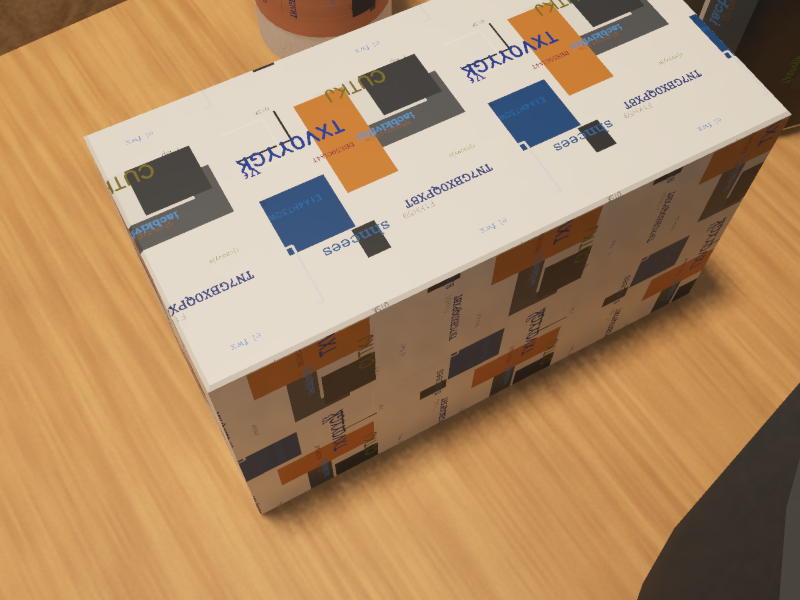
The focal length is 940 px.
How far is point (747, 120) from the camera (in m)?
0.199
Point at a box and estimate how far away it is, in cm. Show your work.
Pixel: (430, 213)
Opposite edges: (170, 326), (734, 54)
Apparent size = sqrt((734 - 170)**2 + (326 - 54)**2) = 626 px
Real size ~ 13.5 cm
Distance from the camera = focal length * real size / apparent size = 940 * 13.5 / 626 = 20.3 cm
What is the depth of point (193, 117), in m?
0.198
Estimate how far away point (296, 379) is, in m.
0.183
